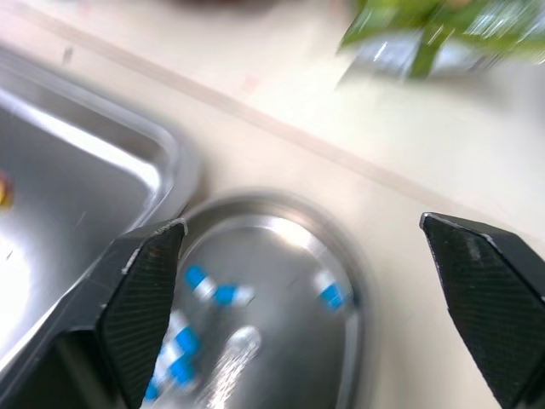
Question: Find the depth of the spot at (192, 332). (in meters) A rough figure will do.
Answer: 0.16 metres

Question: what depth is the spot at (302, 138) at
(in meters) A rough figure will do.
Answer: 0.24 metres

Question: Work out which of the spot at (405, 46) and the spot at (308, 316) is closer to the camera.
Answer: the spot at (308, 316)

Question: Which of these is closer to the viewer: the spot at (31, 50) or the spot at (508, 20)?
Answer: the spot at (508, 20)

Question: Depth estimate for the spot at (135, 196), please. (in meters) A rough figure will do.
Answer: 0.20 metres

